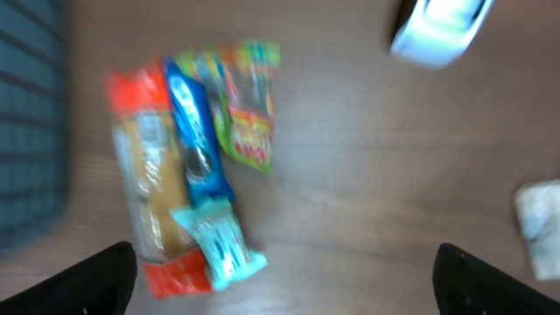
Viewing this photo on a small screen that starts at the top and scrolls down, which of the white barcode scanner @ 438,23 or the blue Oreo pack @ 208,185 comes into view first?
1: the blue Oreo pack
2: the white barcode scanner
2
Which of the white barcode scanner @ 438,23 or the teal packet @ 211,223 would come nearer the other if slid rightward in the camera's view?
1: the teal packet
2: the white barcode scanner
1
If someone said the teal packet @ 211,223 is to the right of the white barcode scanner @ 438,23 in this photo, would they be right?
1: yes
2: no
2
